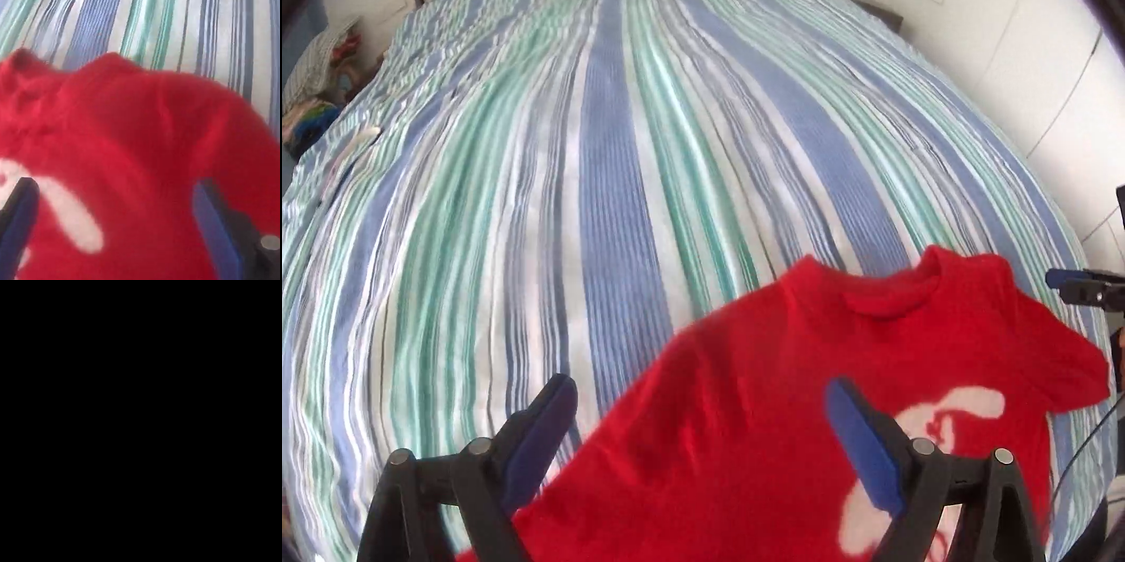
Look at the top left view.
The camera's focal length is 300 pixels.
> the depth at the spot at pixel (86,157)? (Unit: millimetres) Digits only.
222
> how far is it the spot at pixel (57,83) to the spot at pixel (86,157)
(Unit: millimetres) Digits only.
86
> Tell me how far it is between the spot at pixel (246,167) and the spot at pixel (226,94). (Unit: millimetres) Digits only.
47
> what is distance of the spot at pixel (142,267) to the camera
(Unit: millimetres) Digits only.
180
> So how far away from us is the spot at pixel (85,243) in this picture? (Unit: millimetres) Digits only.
200
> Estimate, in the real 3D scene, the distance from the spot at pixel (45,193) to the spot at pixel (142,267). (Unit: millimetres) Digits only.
99
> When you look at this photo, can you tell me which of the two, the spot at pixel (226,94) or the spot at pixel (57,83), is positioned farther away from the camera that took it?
spot at pixel (57,83)
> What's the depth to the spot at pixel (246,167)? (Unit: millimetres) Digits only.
179
